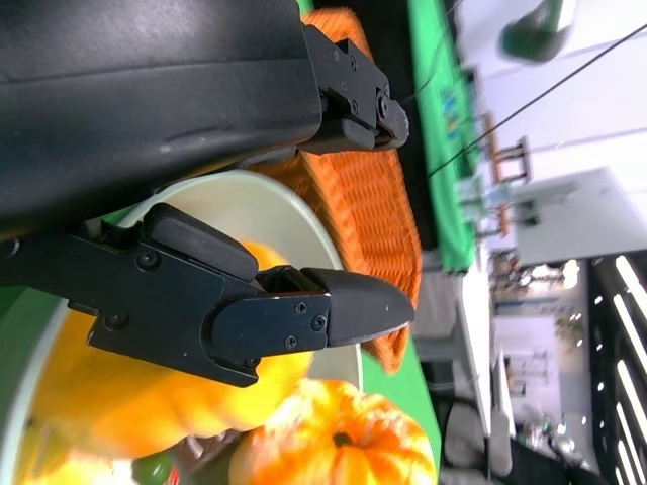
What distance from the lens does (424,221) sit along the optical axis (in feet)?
3.023

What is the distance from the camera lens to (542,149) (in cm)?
184.6

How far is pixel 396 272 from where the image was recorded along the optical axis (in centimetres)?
45.5

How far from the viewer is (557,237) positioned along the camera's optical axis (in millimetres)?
1218

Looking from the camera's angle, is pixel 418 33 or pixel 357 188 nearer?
pixel 357 188

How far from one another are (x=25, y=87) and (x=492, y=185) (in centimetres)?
97.4

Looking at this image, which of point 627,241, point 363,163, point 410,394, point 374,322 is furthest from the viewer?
point 627,241

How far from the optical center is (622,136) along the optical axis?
5.632 ft

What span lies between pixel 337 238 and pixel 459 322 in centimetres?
93.3

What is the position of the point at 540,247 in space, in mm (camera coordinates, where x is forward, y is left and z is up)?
(1218, -649, -12)

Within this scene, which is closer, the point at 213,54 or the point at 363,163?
the point at 213,54

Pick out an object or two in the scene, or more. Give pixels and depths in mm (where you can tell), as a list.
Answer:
- basket (369, 212): 448 mm
- bowl (252, 203)

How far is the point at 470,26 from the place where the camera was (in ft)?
5.458

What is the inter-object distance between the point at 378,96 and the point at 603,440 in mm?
6282

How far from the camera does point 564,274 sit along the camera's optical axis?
5049 millimetres

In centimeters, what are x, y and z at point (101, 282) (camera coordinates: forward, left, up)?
(6.6, 3.8, -0.7)

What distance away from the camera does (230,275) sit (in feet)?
0.262

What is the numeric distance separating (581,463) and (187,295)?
2331 millimetres
